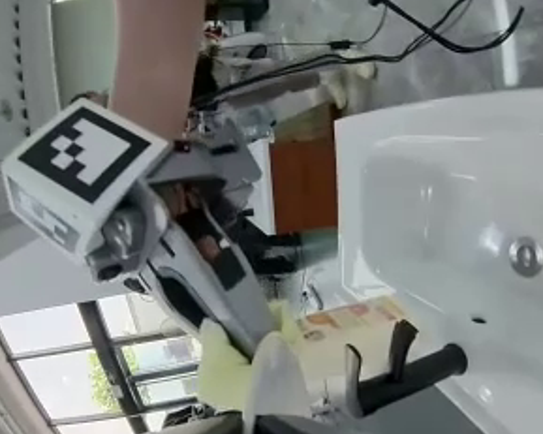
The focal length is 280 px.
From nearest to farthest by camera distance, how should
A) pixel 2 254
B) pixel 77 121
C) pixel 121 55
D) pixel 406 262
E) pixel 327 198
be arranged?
pixel 77 121 < pixel 121 55 < pixel 406 262 < pixel 327 198 < pixel 2 254

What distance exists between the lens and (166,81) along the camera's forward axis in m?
0.215

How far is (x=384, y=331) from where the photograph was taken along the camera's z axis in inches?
15.31

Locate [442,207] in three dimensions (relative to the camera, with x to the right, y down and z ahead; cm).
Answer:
(24.9, -2.1, 39.2)

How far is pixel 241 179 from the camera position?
0.214 metres

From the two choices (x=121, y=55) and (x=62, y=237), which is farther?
(x=121, y=55)

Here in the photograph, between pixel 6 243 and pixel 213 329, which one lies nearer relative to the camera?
pixel 213 329

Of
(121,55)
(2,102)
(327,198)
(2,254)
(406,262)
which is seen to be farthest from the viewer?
(2,102)

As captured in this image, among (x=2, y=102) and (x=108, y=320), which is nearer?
(x=2, y=102)

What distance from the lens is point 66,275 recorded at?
3.319 metres

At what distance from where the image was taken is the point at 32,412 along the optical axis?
10.751 feet

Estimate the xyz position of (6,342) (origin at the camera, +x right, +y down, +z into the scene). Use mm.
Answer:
(-4431, 1897, 3259)

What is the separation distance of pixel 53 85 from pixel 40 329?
12.082 ft

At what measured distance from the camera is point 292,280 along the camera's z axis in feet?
8.868

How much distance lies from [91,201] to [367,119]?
0.505 m

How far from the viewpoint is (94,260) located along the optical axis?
15.4 centimetres

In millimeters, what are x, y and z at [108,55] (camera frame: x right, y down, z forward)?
(-2111, -2276, 3357)

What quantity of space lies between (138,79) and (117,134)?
9.3 centimetres

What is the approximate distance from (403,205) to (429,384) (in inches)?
11.14

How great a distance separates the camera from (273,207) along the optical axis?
50.83 inches

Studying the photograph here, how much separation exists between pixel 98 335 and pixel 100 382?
99.2 centimetres

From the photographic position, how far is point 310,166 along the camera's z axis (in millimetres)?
1339

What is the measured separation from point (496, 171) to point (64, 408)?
6.288 meters
